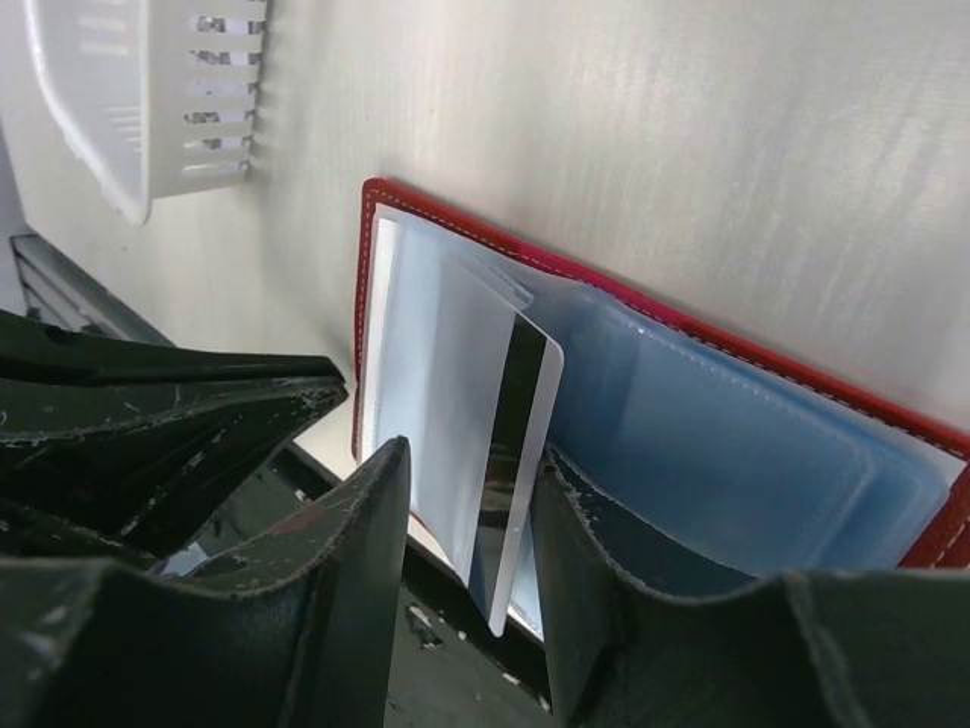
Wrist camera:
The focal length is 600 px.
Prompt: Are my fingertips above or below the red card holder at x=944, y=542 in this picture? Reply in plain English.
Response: The fingertips appear above the red card holder at x=944, y=542 in the picture.

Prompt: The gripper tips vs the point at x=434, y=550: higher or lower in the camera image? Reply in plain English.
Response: The gripper tips are higher in the camera image.

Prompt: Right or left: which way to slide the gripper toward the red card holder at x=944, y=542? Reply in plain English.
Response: I'm going with right.

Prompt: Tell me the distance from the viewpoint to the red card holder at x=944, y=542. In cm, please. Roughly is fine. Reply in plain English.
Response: It's 10cm away.

